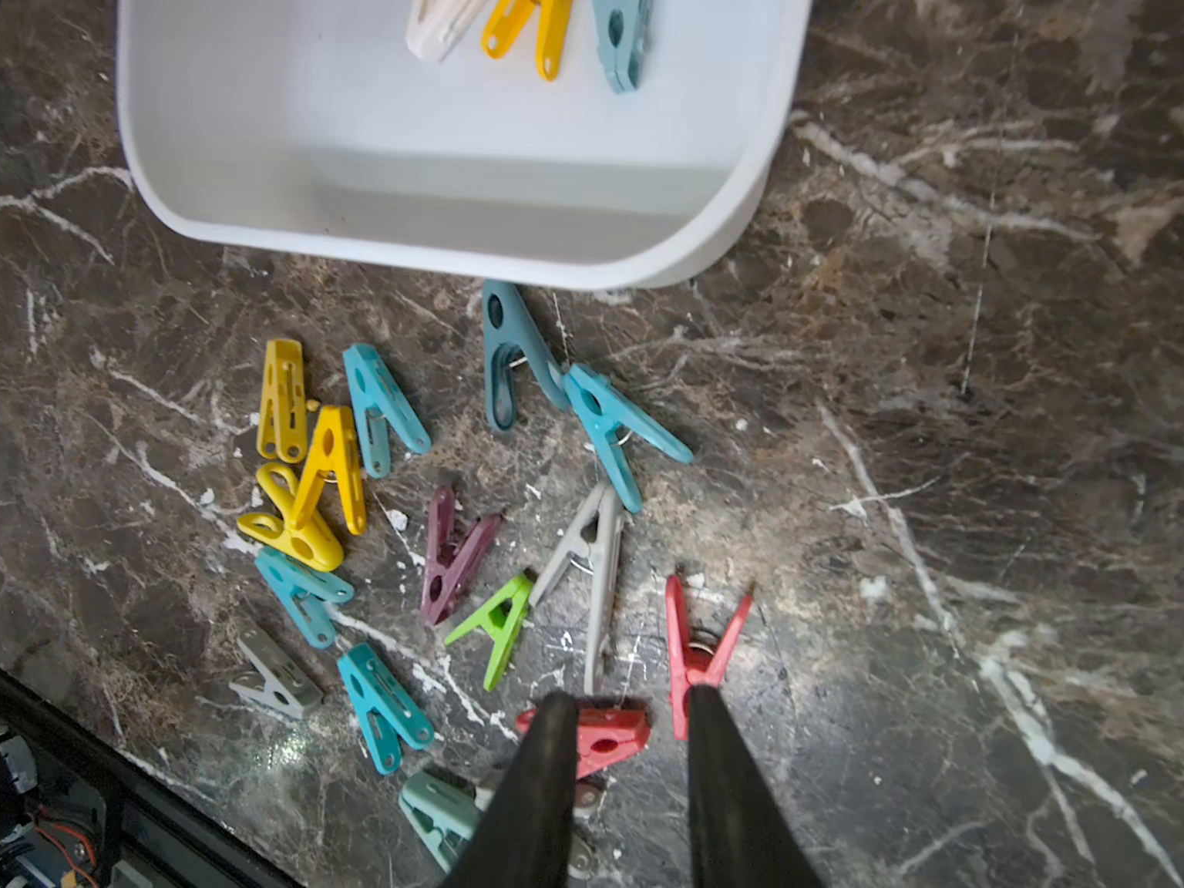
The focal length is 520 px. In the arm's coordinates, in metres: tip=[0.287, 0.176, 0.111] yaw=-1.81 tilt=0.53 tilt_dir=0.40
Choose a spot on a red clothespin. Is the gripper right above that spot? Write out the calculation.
Red clothespin: pixel (701, 667)
Spot straight below the gripper: (724, 556)
Offset right in the image ≈ -0.007 m
Offset up in the image ≈ -0.037 m
Image right, in the arm's axes = (cos(yaw), sin(yaw)) = (cos(-1.81), sin(-1.81)) = (-0.237, -0.972)
Image up, in the arm's axes = (-sin(yaw), cos(yaw)) = (0.972, -0.237)
Move = offset right × image right + offset up × image up = -0.007 × (-0.237, -0.972) + (-0.037) × (0.972, -0.237) = (-0.034, 0.016) m
Goal = tip + move = (0.287, 0.176) + (-0.034, 0.016) = (0.253, 0.192) m
Distance to move = √((-0.034)² + 0.016²) = 0.038 m
Lined up (within 0.02 m)? 0.038 ≥ 0.02, so no
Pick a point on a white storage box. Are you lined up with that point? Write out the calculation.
White storage box: pixel (300, 141)
Spot straight below the gripper: (724, 556)
Offset right in the image ≈ -0.199 m
Offset up in the image ≈ 0.166 m
Image right, in the arm's axes = (cos(yaw), sin(yaw)) = (cos(-1.81), sin(-1.81)) = (-0.237, -0.972)
Image up, in the arm's axes = (-sin(yaw), cos(yaw)) = (0.972, -0.237)
Move = offset right × image right + offset up × image up = -0.199 × (-0.237, -0.972) + 0.166 × (0.972, -0.237) = (0.209, 0.154) m
Goal = tip + move = (0.287, 0.176) + (0.209, 0.154) = (0.496, 0.330) m
Distance to move = √(0.209² + 0.154²) = 0.260 m
Lined up (within 0.02 m)? 0.260 ≥ 0.02, so no
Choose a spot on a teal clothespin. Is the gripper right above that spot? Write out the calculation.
Teal clothespin: pixel (387, 709)
Spot straight below the gripper: (724, 556)
Offset right in the image ≈ -0.152 m
Offset up in the image ≈ -0.079 m
Image right, in the arm's axes = (cos(yaw), sin(yaw)) = (cos(-1.81), sin(-1.81)) = (-0.237, -0.972)
Image up, in the arm's axes = (-sin(yaw), cos(yaw)) = (0.972, -0.237)
Move = offset right × image right + offset up × image up = -0.152 × (-0.237, -0.972) + (-0.079) × (0.972, -0.237) = (-0.041, 0.166) m
Goal = tip + move = (0.287, 0.176) + (-0.041, 0.166) = (0.246, 0.342) m
Distance to move = √((-0.041)² + 0.166²) = 0.171 m
Lined up (within 0.02 m)? 0.171 ≥ 0.02, so no
